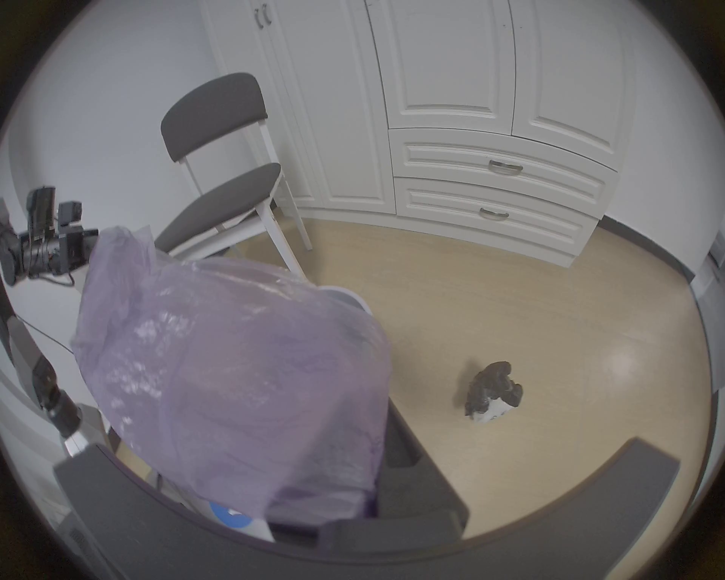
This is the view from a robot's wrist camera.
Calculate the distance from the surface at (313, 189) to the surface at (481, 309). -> Estimated: 93.2 centimetres.
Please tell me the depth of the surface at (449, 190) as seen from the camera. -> Roughly 63.6 centimetres from the viewpoint.
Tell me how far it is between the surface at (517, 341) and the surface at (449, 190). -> I get 56.0 centimetres.
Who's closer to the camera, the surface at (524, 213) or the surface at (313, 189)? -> The surface at (524, 213), it seems.
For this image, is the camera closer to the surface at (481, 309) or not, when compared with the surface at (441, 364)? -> No
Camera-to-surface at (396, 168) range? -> Approximately 66.4 centimetres.
